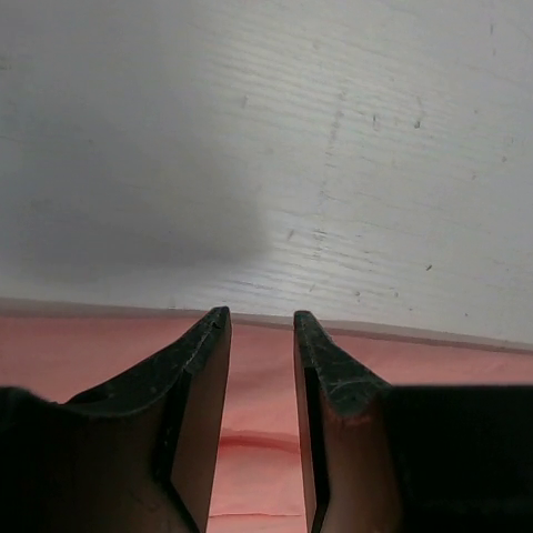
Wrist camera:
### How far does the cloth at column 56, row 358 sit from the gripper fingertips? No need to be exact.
approximately 9 centimetres

